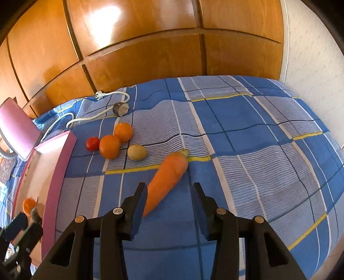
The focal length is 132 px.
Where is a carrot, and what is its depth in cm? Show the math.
Pixel: (167, 181)
Edges: (152, 178), (170, 190)
Size in the image = sqrt((170 - 152)^2 + (190 - 178)^2) = 22 px
True size: about 2.5 cm
Distance from the camera = focal length * true size / size in the image = 132 * 2.5 / 22 = 15.0 cm
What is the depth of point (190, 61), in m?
0.351
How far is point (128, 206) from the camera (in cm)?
8.1
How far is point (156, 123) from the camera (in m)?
0.243
